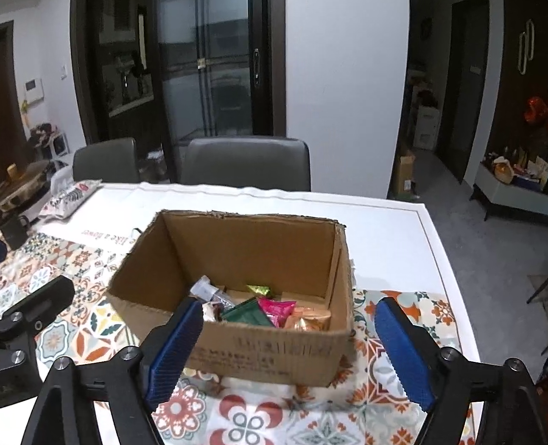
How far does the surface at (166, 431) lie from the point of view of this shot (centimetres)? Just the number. 22.0
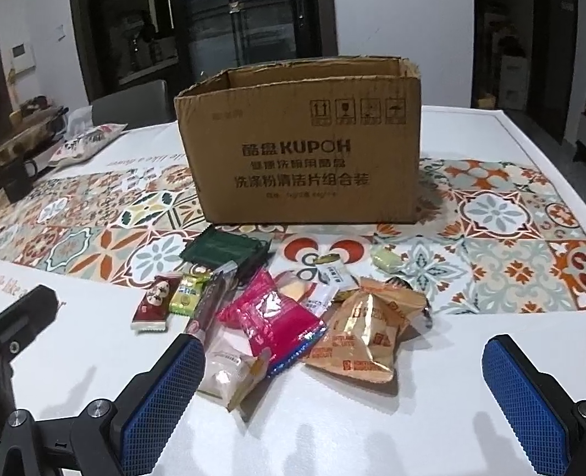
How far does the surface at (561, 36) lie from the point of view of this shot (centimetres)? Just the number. 176.7
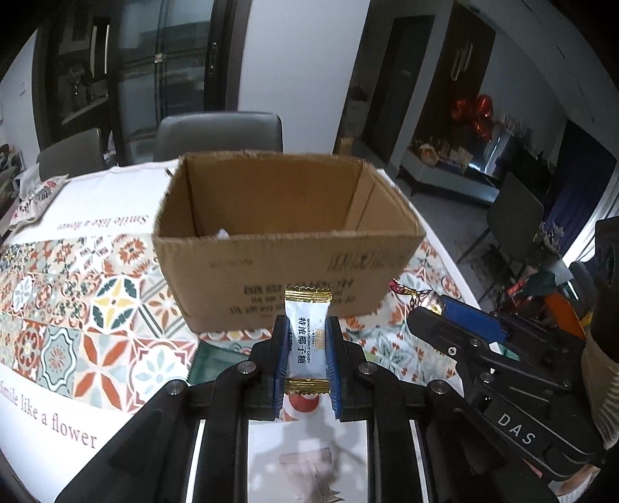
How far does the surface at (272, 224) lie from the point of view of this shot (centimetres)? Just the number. 33.5
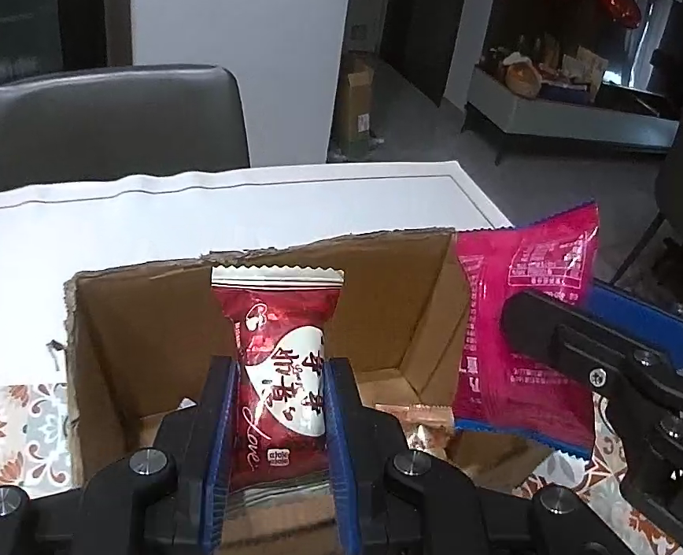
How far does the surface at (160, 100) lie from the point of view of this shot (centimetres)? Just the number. 55.6
